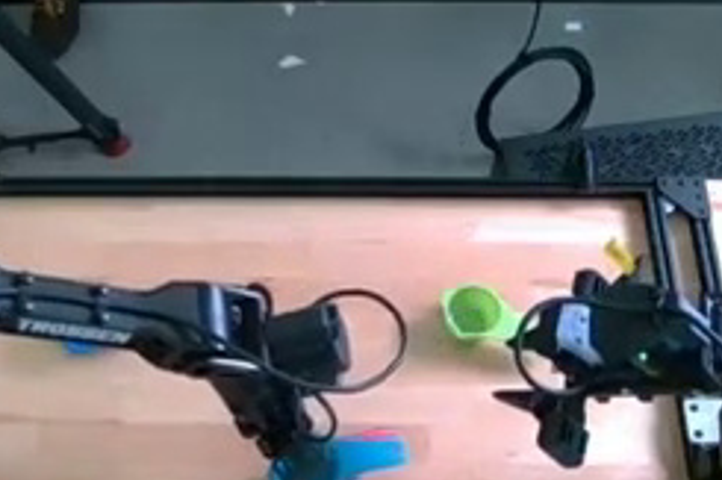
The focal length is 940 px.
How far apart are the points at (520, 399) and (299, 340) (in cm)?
22.0
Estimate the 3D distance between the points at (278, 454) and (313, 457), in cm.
3.5
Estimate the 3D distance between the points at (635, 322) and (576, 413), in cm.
12.7
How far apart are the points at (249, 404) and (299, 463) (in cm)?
7.2
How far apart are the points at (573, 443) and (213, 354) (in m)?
0.320
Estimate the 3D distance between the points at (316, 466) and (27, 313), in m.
0.309
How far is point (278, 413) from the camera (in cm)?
89.6
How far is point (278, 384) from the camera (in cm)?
87.2
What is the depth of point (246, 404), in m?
0.867
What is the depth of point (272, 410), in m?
0.887
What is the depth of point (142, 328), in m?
0.745
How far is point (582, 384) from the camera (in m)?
0.833
